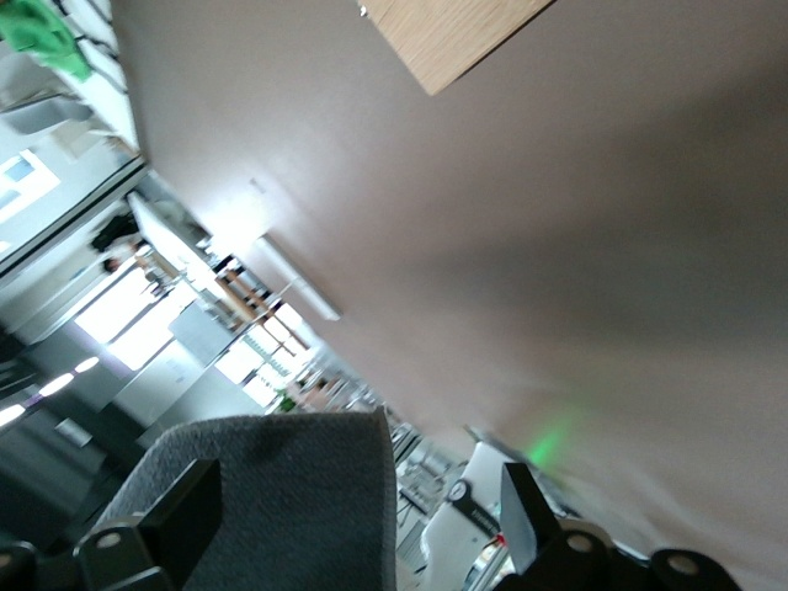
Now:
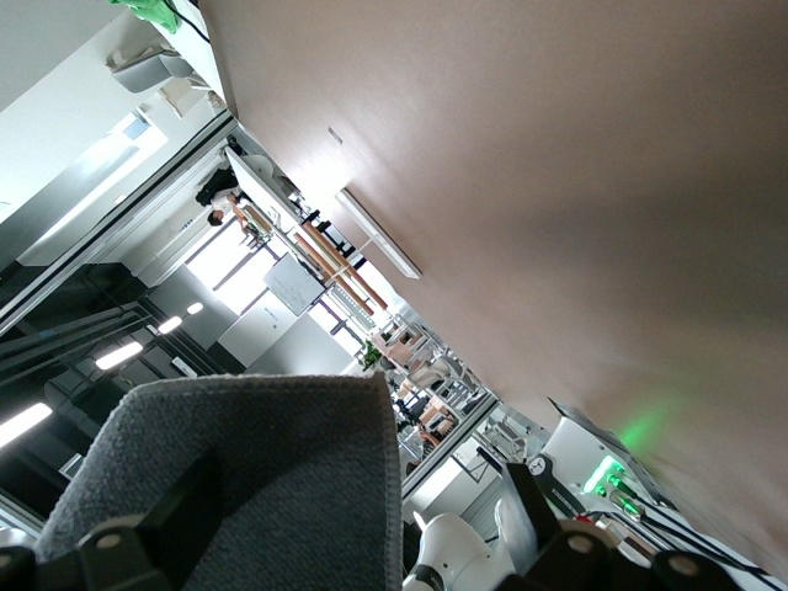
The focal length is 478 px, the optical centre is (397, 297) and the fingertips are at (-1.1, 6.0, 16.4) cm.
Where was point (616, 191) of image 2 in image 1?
[509, 236]
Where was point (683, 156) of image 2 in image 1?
[558, 210]
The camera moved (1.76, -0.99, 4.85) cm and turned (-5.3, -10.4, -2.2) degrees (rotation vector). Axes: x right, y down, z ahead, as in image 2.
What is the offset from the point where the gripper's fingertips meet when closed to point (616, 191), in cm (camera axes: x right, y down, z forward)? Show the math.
Same point in image 1: (509, 236)
Lens distortion: small
Corrected for the turn = (509, 236) rotated by (5.3, 10.4, 2.2) degrees = (612, 191)
Shift in x = 612 − 616 = -4 px, too small to triangulate
Estimated depth ≈ 31.3 cm
Right of the camera ≈ 14.5 cm
Down from the camera ≈ -7.0 cm
Offset = (right, down, depth) − fingertips = (14.5, -7.0, 31.3) − (-1.1, 6.0, 16.4) = (15.6, -13.0, 14.9) cm
Between the fingers? no
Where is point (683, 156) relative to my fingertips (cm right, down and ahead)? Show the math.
Same point in image 1: (558, 210)
Lens distortion: small, but there's too little parallax to triangulate reliably
Estimated depth ≈ 24.8 cm
Right of the camera ≈ 15.1 cm
Down from the camera ≈ -7.4 cm
Offset = (right, down, depth) − fingertips = (15.1, -7.4, 24.8) − (-1.1, 6.0, 16.4) = (16.2, -13.4, 8.4) cm
Between the fingers? no
